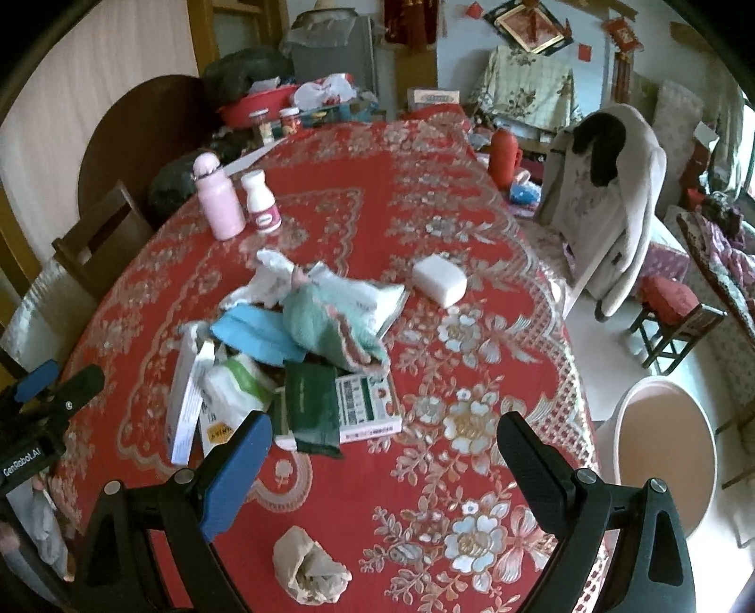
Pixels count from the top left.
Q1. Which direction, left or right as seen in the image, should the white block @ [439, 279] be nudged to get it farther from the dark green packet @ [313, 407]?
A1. right

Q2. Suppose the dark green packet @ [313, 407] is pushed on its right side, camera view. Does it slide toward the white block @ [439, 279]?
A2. no

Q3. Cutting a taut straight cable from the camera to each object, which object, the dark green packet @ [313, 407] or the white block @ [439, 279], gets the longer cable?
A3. the white block

